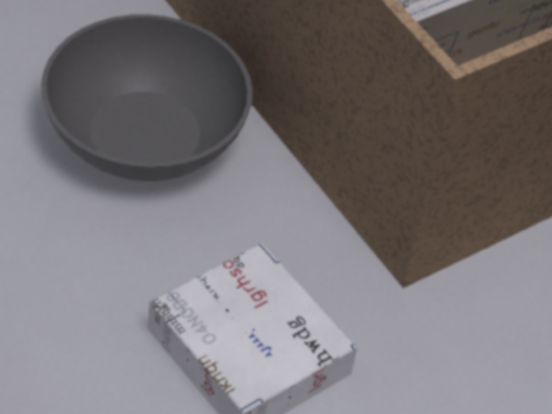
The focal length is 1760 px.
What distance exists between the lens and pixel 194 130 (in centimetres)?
104.3

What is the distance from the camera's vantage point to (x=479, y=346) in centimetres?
96.6

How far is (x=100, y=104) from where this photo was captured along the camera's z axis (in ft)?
3.436

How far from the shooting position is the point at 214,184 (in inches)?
40.27

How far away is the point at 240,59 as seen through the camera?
1.032 metres

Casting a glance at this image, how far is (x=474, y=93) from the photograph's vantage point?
877mm

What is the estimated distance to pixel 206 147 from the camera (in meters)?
1.028

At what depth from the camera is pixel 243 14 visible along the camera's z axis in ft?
3.377
